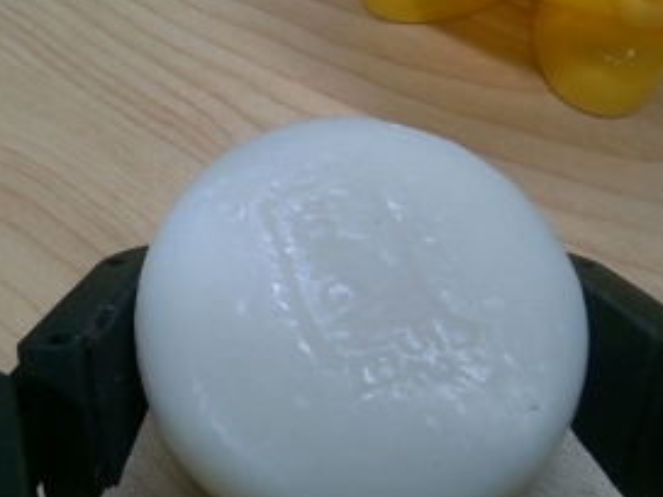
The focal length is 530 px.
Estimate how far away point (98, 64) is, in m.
0.148
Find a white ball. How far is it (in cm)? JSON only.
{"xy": [361, 317], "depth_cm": 6.0}
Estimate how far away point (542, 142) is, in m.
0.134
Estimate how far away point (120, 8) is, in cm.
15.9
